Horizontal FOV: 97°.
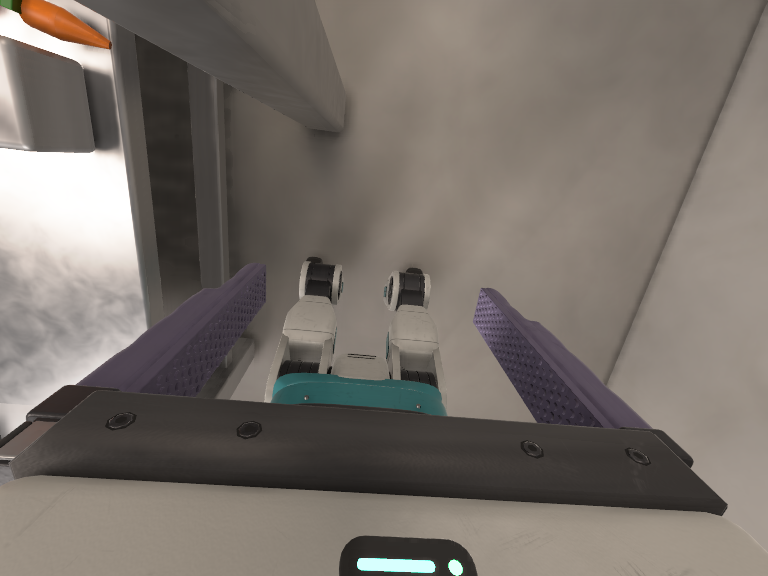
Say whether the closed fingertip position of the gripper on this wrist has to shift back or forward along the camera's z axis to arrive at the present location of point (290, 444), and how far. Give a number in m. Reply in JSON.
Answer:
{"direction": "back", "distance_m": 0.143}

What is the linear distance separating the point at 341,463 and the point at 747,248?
1.627m

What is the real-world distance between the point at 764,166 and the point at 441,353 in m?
1.289

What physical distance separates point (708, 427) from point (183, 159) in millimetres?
2108

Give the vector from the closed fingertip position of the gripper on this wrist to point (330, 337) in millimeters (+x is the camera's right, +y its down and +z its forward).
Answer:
(-120, 113, 594)

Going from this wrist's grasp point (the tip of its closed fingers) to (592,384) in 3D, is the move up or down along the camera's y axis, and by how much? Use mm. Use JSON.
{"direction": "down", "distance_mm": 30}

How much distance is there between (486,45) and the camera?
45.80 inches

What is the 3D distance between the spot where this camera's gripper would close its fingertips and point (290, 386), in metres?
0.346

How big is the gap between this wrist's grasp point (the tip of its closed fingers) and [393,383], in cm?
47.7

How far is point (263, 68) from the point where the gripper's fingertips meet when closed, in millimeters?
329

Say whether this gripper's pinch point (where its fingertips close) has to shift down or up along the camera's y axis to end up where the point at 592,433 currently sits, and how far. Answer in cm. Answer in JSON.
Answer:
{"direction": "down", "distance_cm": 3.0}

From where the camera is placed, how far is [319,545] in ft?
0.158

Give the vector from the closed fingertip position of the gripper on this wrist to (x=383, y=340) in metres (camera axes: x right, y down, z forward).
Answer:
(0.004, 0.235, 1.339)

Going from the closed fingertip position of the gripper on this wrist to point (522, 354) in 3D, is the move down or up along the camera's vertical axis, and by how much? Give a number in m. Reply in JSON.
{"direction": "down", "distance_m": 0.025}

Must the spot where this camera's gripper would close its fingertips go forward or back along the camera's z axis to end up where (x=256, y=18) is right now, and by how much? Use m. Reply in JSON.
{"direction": "forward", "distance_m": 0.068}

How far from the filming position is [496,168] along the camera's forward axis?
4.284 feet

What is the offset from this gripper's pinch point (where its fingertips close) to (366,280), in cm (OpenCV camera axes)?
(-6.8, -3.6, 123.4)

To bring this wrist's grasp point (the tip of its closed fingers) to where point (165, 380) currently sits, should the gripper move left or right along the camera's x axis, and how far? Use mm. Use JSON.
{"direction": "left", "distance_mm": 59}

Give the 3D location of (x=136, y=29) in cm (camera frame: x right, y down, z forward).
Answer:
(-21.6, -22.6, 29.7)

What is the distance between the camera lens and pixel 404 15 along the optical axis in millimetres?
1124
